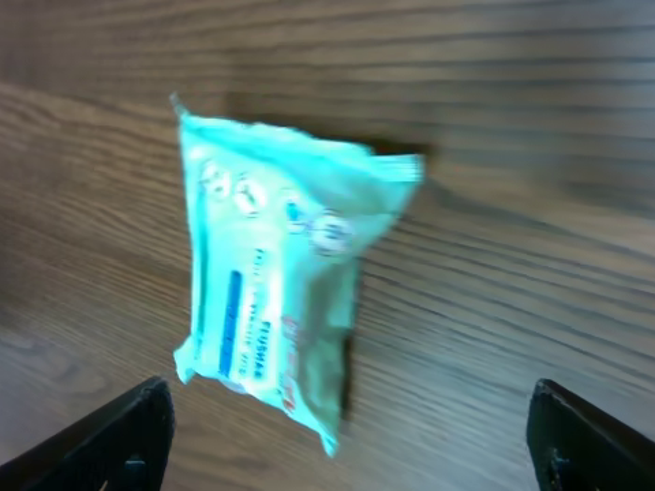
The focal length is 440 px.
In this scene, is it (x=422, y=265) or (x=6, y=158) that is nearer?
(x=422, y=265)

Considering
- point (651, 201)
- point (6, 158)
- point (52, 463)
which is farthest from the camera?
point (6, 158)

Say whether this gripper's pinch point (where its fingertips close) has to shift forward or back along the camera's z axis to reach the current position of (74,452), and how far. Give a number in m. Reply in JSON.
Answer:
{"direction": "back", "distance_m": 0.029}

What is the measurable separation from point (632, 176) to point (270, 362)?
0.427ft

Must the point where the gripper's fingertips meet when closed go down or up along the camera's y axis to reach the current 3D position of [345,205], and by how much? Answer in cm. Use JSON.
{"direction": "up", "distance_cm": 4.7}

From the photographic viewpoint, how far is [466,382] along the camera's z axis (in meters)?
0.162

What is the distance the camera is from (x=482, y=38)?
0.129 m

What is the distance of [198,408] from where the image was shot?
0.238 metres

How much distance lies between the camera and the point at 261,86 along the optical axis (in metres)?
0.168

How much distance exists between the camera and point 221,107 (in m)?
0.179

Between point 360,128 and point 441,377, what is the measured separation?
0.318 ft

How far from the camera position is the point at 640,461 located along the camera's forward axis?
0.194 ft

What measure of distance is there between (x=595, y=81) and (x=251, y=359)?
0.468 feet

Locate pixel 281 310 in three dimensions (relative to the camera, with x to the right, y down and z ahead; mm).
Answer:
(-15, 22, 152)

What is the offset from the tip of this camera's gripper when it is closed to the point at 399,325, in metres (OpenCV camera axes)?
(0.023, -0.004, 0.073)

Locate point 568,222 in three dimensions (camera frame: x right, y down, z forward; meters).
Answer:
(0.074, -0.007, 0.132)

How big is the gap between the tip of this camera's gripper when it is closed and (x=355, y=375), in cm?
9.2

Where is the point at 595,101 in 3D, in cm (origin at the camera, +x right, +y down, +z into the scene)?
(7.6, -4.1, 12.0)

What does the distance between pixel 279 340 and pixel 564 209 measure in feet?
0.338

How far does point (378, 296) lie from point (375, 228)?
3.7 cm

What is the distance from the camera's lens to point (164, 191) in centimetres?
20.7

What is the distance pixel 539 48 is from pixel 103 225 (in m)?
0.213

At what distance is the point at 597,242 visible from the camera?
12.9 centimetres

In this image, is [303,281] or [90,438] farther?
[303,281]

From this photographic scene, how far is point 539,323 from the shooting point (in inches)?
5.65

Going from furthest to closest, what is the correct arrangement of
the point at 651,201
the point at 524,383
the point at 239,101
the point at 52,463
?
the point at 239,101, the point at 524,383, the point at 651,201, the point at 52,463

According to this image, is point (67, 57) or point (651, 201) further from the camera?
point (67, 57)
